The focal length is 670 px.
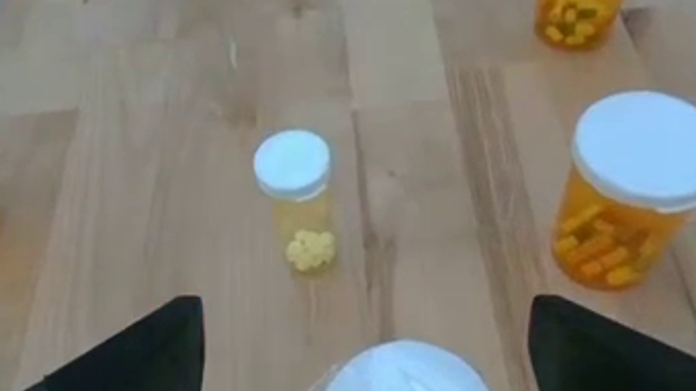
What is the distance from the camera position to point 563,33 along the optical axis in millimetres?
331

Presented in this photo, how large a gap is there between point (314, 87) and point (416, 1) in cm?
8.2

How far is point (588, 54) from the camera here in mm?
333

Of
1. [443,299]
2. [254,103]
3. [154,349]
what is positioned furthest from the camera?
[254,103]

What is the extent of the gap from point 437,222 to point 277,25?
152 mm

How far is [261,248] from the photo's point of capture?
0.908ft

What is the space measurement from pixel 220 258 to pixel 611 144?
0.155 meters

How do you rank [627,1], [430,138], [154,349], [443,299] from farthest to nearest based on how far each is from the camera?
[627,1]
[430,138]
[443,299]
[154,349]

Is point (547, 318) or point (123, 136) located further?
point (123, 136)

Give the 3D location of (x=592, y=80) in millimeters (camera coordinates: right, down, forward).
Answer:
(115, -54, 322)

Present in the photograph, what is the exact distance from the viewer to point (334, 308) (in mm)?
259

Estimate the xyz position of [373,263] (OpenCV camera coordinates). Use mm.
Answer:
(10, 28, 270)

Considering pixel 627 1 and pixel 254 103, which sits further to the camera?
pixel 627 1

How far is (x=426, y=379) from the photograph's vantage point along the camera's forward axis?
0.566 feet

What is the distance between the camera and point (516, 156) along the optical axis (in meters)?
0.297

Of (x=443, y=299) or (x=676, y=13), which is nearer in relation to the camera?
(x=443, y=299)

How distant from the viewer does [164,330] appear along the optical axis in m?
0.089

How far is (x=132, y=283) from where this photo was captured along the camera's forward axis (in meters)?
0.270

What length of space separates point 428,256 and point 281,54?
142 mm

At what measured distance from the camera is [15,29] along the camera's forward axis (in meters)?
0.375

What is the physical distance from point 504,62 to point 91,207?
21.0 cm

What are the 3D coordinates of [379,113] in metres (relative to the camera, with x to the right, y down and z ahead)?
(0.014, -0.039, 0.318)

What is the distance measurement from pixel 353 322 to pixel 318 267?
2.8 cm
